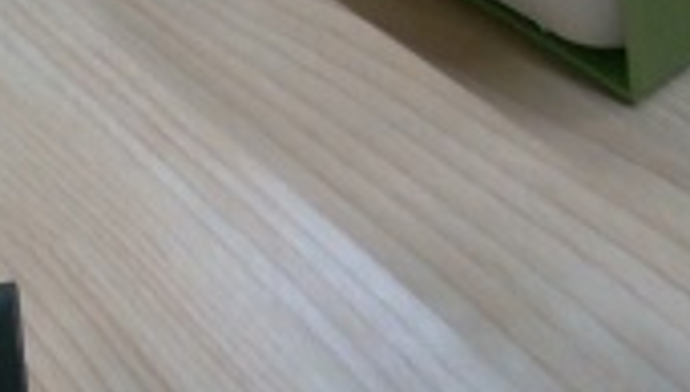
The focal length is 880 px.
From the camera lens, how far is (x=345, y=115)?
0.605 ft

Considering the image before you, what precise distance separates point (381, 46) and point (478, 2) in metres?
0.03

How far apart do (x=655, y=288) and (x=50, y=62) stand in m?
0.14

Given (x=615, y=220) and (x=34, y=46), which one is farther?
(x=34, y=46)

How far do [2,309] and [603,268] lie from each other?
0.351 feet

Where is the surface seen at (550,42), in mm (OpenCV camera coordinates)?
(43, -31, 190)

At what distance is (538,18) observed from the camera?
17.8 centimetres

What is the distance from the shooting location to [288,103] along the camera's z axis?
0.19m

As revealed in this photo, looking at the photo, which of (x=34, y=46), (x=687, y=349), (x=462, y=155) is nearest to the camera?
(x=687, y=349)

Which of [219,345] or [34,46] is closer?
[219,345]

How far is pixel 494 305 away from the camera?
0.493ft

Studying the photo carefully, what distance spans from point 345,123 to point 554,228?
4.8 cm

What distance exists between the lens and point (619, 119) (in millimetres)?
181

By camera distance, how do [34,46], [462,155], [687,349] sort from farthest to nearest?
[34,46], [462,155], [687,349]

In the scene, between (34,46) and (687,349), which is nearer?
(687,349)

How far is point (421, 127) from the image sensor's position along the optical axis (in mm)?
181

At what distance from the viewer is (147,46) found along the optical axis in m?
0.20

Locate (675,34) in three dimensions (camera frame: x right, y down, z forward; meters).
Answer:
(0.062, -0.030, 0.173)

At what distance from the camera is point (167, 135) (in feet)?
0.60

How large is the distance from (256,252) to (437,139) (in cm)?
4.5

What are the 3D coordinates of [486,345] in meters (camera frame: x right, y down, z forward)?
(0.023, 0.025, 0.145)

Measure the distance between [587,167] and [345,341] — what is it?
0.200 ft

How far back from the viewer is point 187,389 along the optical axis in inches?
5.51
